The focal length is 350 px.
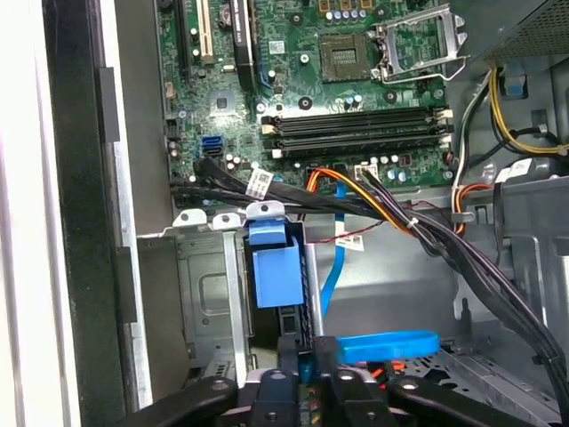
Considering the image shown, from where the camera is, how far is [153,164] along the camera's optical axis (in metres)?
0.241

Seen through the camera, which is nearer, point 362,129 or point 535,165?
point 535,165

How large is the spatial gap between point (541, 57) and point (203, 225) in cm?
30.9

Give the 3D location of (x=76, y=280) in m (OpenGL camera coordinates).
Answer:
(-0.082, -0.025, -0.139)

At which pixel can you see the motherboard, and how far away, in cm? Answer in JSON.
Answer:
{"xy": [356, 53], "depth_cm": 30.5}

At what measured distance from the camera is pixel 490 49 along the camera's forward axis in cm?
26.2

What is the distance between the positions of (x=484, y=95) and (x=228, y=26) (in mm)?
226

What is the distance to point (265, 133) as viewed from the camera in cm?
28.6

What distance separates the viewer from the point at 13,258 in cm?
30.9

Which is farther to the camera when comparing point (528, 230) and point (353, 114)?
point (353, 114)

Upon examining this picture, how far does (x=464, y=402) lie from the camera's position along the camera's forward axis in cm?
9.9

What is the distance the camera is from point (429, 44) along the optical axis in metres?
0.305

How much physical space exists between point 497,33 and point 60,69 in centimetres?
27.5

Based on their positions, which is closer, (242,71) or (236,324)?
(236,324)

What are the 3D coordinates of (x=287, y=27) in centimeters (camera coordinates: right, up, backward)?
(0.5, 16.6, -30.5)

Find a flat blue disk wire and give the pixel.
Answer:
(391, 345)

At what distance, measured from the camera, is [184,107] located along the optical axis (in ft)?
0.978

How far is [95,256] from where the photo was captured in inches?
5.52

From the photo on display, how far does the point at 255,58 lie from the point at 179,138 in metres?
0.091
